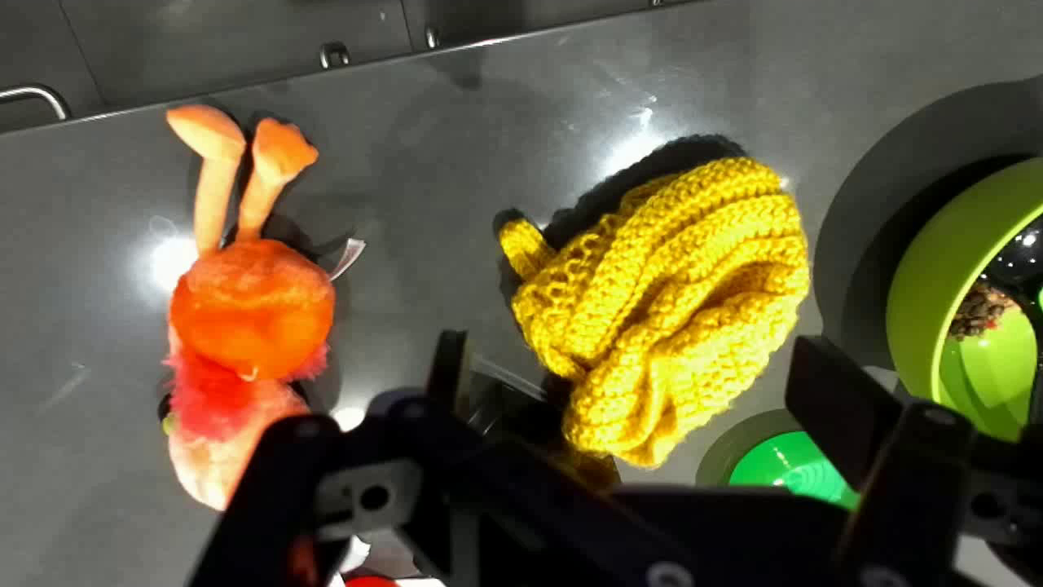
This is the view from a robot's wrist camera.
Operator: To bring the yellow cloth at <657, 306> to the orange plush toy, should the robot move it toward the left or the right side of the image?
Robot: left
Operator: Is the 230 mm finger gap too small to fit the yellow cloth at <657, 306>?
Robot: nope
